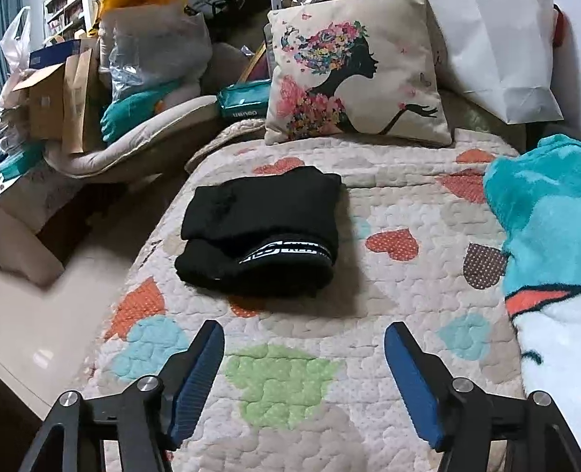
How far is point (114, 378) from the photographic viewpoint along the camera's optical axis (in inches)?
9.24

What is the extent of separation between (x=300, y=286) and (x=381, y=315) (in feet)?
0.273

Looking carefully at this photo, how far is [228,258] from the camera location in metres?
0.297

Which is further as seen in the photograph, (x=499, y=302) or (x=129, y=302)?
(x=129, y=302)

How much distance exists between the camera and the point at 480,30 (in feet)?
1.254

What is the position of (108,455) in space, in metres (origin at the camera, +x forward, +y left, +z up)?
(0.168, 0.168, -0.193)

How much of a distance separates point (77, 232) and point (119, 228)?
8.87 inches

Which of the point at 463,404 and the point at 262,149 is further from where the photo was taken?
the point at 262,149

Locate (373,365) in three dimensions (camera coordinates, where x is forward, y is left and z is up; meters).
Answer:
(0.223, -0.069, -0.109)

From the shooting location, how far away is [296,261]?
256 mm

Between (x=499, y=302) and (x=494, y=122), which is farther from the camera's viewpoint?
(x=494, y=122)

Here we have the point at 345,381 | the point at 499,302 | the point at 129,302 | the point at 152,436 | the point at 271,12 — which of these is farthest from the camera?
the point at 271,12

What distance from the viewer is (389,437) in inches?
6.66

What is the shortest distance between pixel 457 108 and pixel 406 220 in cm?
39.7

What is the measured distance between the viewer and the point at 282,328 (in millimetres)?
268

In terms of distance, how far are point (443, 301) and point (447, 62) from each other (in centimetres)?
55.8

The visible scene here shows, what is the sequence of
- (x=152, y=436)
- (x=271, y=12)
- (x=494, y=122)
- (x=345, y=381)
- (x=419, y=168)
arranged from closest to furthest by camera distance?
(x=152, y=436) < (x=345, y=381) < (x=419, y=168) < (x=494, y=122) < (x=271, y=12)

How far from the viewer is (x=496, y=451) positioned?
0.434 ft

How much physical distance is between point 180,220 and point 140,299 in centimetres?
15.6

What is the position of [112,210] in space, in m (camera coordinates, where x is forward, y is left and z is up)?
(1.233, 0.867, 0.133)

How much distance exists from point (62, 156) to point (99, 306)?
524 millimetres

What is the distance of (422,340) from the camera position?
0.765 feet

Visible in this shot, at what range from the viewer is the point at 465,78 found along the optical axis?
19.09 inches
